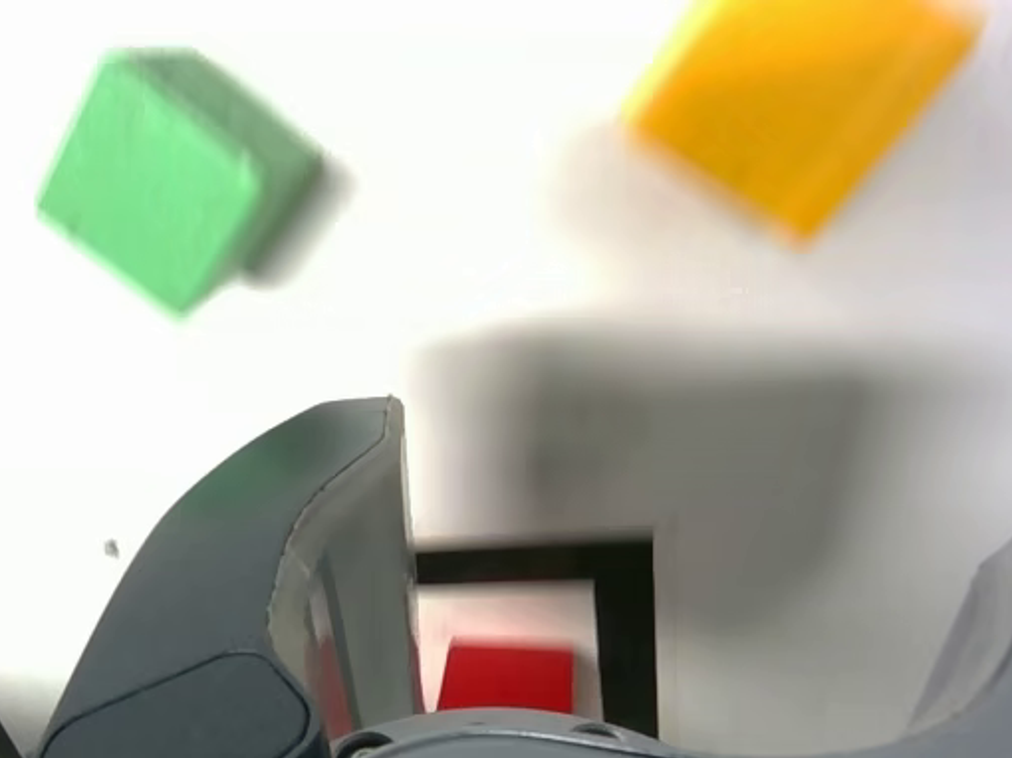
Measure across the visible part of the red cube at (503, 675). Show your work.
Real span ≈ 4.1 cm
Endpoints: (444, 674), (575, 678)
Span in pixels = √((575 - 444)² + (678 - 674)²) = 131 px
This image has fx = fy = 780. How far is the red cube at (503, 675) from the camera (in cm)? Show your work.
Distance = focal length · real span / span in pixels = 780 · 4.1 / 131 = 24.4 cm
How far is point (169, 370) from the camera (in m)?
0.227
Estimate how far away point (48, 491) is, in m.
0.258
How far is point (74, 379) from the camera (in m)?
0.235
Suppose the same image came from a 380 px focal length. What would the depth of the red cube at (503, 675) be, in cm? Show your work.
Distance = focal length · real span / span in pixels = 380 · 4.1 / 131 = 11.9 cm
